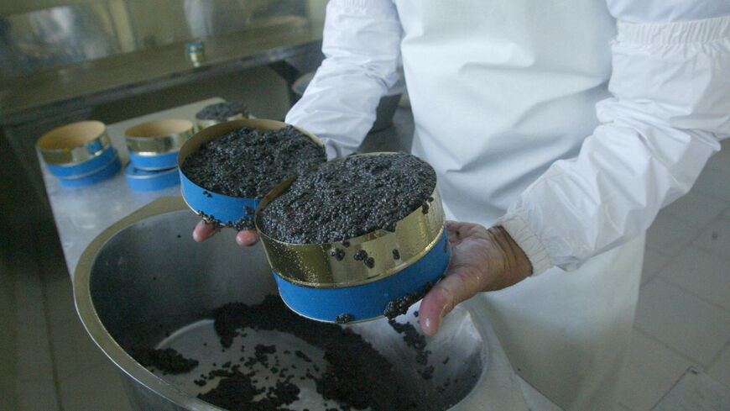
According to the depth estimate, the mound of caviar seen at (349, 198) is 0.548 meters from the camera.
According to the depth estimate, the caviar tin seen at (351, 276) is 0.508 meters from the camera.
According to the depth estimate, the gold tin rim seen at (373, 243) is 0.496 meters from the camera.
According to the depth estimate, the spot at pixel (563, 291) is 0.805 meters from the camera.
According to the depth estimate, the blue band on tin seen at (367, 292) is 0.520 meters from the camera.
